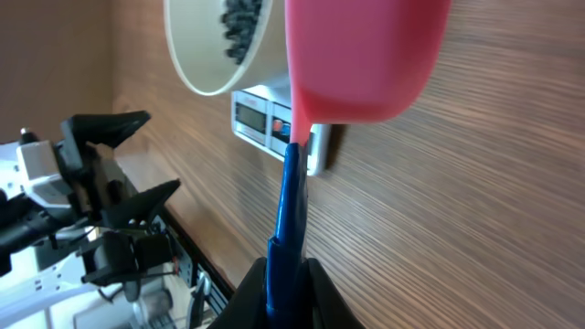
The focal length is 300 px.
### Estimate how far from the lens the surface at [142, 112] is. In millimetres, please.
Its depth is about 349mm.

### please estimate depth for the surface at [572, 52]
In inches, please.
6.4in.

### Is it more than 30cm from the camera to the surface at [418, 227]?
No.

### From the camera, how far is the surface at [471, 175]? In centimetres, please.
I'd say 20.6cm.

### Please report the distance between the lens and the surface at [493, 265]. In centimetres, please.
Estimated at 20.2cm.

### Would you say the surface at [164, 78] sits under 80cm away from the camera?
Yes.

